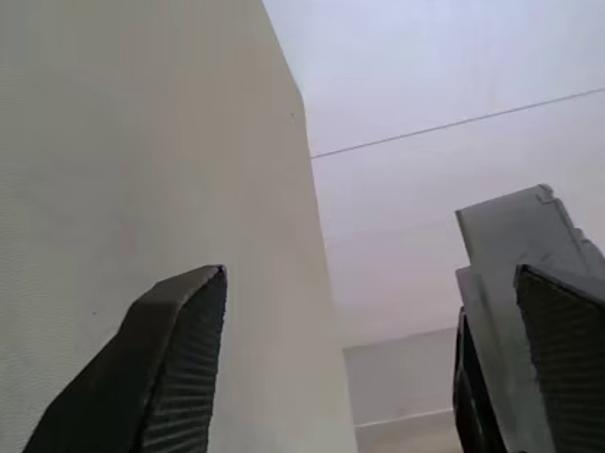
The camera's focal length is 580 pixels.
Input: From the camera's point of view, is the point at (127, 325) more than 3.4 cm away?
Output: yep
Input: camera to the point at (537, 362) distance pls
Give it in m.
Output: 0.102 m
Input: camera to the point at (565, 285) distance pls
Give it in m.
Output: 0.087 m
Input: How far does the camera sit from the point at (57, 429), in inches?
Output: 2.5 in
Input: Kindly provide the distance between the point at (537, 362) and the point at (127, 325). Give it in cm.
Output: 7.1 cm
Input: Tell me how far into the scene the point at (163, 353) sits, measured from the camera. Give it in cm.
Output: 7.1 cm
